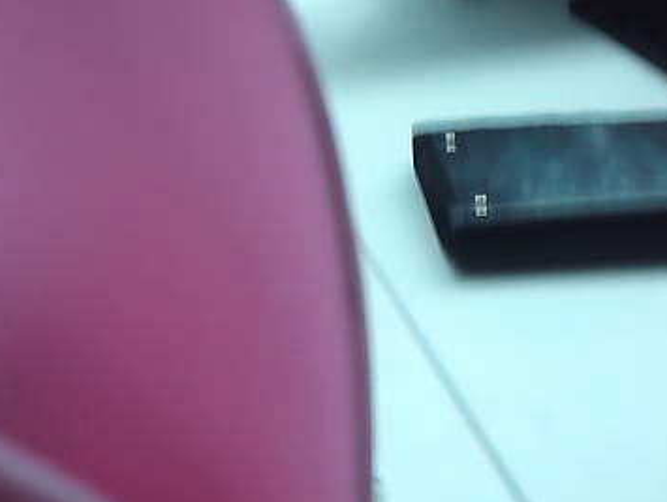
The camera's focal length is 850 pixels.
(1) Tell me the distance between the camera and the point at [551, 102]. Report lengths in centimetres.
Solution: 49.0 cm
(2) Tell me the distance between the camera and the point at [419, 305]. Report lengths in centimetres.
Solution: 36.2 cm
(3) Tell me the distance between the camera and the point at [386, 213]. Report lengths in centimetres.
Solution: 40.4 cm
(4) Tell me the distance between the camera and the point at [626, 64]. Report lengths in centimetres.
Solution: 52.8 cm
(5) Tell me the distance between the camera and the point at [436, 454]. Report lengths in centimetres.
Solution: 31.0 cm
(6) Tell me the distance between the camera and the point at [474, 303]. Report lengths in centimetres.
Solution: 36.6 cm
